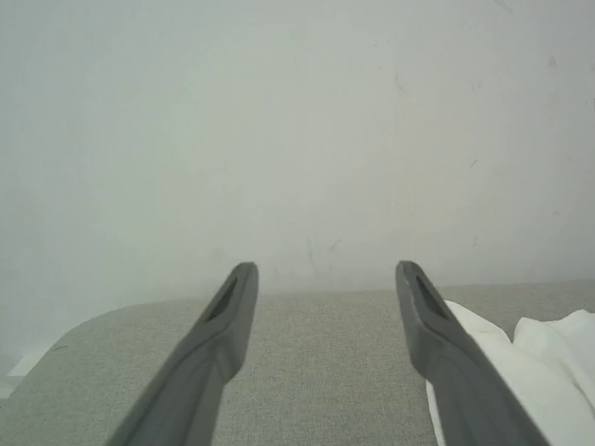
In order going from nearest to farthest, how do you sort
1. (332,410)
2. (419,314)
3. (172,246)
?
(419,314) → (332,410) → (172,246)

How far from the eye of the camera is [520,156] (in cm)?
47.4

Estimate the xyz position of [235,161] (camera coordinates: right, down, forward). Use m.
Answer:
(-0.083, -0.083, 0.491)

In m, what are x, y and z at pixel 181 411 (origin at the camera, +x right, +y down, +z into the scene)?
(-0.021, 0.034, 0.065)

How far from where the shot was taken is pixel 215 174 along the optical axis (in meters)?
0.501

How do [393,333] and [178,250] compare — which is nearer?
[393,333]

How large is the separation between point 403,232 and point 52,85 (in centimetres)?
50.0

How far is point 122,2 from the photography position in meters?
0.412

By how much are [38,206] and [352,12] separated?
19.50 inches

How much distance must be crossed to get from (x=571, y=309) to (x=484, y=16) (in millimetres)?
357

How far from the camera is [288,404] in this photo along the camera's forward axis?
282 mm

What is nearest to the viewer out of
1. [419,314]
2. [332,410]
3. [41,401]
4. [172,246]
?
[419,314]

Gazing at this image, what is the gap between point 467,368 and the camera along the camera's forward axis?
2.56 inches

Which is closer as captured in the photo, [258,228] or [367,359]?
[367,359]

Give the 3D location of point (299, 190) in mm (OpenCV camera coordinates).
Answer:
(2, -46, 508)

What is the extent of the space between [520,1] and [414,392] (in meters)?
0.451

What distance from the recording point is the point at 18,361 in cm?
67.2

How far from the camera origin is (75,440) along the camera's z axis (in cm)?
28.1

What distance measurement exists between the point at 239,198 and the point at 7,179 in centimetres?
31.0

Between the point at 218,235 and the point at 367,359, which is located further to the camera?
the point at 218,235

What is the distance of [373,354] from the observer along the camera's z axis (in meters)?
0.322

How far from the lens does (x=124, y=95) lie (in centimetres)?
45.8

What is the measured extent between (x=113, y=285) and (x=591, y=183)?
2.487ft
